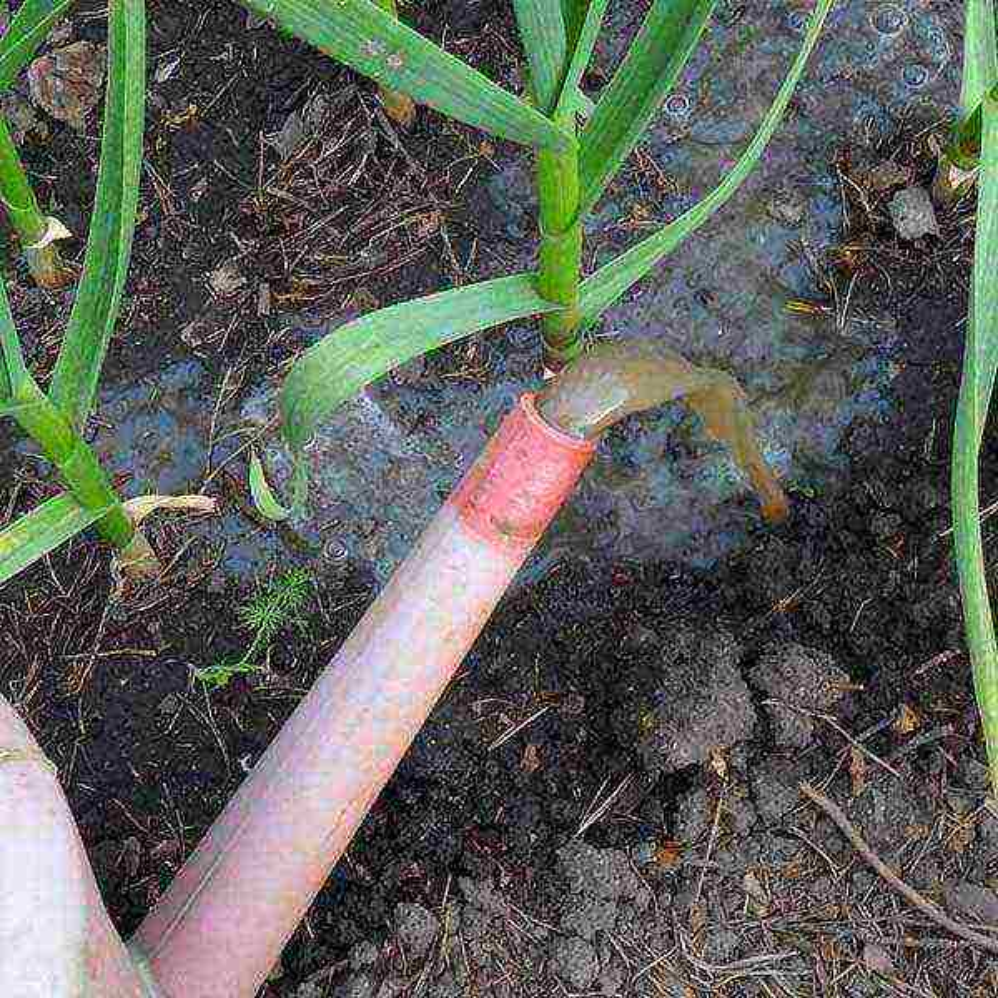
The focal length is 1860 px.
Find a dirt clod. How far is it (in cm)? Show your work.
Position in the image: (687, 702)
Edges: (641, 759), (737, 642)
Size in the image = √((737 - 641)² + (759 - 642)²) = 151 px
Physical size ≈ 4.8 cm
Distance from the camera = focal length · physical size / size in the image = 1860 · 4.8 / 151 = 59.1 cm
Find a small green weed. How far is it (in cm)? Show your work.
Position in the image: (263, 626)
Edges: (212, 689), (306, 573)
Size in the image = √((306 - 212)² + (689 - 573)²) = 149 px
Physical size ≈ 5.2 cm
Distance from the camera = focal length · physical size / size in the image = 1860 · 5.2 / 149 = 64.9 cm
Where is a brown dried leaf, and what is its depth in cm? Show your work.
Position in the image: (69, 82)
Edges: (52, 115), (90, 42)
Size in the image = √((90 - 52)² + (115 - 42)²) = 82 px
Physical size ≈ 3.1 cm
Distance from the camera = focal length · physical size / size in the image = 1860 · 3.1 / 82 = 70.3 cm
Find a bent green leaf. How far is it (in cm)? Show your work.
Position in the image: (391, 351)
Edges: (281, 415), (531, 275)
Size in the image = √((531 - 281)² + (415 - 275)²) = 287 px
Physical size ≈ 7.6 cm
Distance from the camera = focal length · physical size / size in the image = 1860 · 7.6 / 287 = 49.3 cm
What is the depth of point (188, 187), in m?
0.69
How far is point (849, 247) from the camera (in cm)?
65.2
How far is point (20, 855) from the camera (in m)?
0.42
